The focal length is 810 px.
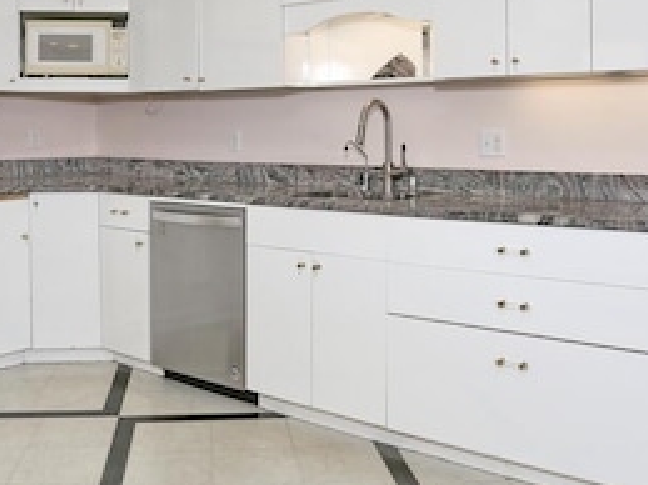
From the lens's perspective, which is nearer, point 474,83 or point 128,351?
point 474,83

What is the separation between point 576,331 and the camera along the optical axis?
257 cm

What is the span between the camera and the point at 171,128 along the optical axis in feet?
14.7

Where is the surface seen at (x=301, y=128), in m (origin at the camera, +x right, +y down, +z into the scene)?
(-0.11, -0.57, 3.97)

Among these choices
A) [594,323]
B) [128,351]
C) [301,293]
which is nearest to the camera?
[594,323]

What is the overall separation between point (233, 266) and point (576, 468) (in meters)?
1.53

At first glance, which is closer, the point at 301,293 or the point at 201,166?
the point at 301,293

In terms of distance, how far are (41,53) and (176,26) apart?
0.73 metres

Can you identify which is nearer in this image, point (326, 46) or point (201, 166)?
point (326, 46)

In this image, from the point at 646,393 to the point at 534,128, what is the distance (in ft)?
3.84

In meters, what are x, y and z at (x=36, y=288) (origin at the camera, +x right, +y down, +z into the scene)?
(-1.41, 0.21, 3.98)

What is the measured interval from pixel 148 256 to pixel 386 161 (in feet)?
3.96

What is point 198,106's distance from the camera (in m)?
4.36

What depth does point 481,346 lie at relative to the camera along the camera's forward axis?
276 cm

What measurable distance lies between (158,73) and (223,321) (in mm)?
1357

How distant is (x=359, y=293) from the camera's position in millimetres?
3041

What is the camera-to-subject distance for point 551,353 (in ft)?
8.60

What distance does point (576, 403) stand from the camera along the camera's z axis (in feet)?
8.54

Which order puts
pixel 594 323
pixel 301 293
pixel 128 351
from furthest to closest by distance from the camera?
pixel 128 351
pixel 301 293
pixel 594 323

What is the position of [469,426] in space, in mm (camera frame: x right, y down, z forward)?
(482, 600, 2823)

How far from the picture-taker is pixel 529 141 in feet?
10.7

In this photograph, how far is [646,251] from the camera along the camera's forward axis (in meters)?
2.43

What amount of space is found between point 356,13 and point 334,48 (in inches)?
14.8
